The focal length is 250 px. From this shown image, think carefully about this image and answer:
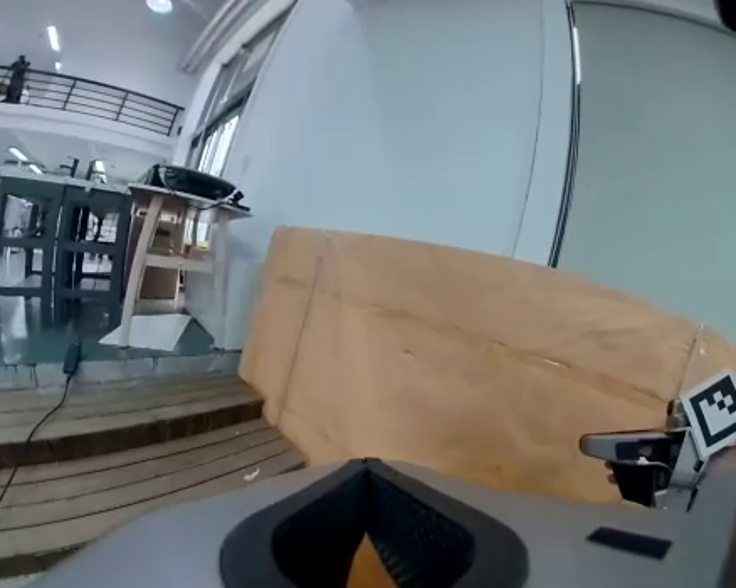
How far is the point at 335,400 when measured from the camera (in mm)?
869

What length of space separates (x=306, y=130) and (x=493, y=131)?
102.5cm

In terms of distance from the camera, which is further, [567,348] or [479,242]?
[479,242]

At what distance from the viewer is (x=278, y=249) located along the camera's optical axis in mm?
1164

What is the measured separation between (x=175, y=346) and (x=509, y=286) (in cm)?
145.8

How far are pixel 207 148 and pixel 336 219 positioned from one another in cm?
394.0

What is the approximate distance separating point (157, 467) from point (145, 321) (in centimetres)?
105.1

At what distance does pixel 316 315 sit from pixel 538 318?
745mm

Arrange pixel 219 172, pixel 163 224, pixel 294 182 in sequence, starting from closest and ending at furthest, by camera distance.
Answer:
pixel 294 182, pixel 163 224, pixel 219 172

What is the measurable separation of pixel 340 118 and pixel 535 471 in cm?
160.7

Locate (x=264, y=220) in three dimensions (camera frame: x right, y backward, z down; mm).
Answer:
(-608, -1454, -449)

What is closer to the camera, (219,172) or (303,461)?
(303,461)

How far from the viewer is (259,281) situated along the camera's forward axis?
122.8 centimetres

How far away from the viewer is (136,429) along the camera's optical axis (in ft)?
1.967

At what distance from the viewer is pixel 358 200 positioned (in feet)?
3.395

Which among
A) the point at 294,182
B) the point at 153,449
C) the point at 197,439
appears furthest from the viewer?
the point at 294,182

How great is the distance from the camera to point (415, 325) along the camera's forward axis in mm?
759

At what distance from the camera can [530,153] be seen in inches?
26.26

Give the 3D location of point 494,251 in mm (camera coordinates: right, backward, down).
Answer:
(363, -700, -131)

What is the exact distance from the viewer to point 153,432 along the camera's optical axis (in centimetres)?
64.6

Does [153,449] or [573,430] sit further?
[153,449]

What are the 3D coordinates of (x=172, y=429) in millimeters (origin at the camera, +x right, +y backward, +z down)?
(-727, -702, 473)

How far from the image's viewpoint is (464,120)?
804 millimetres
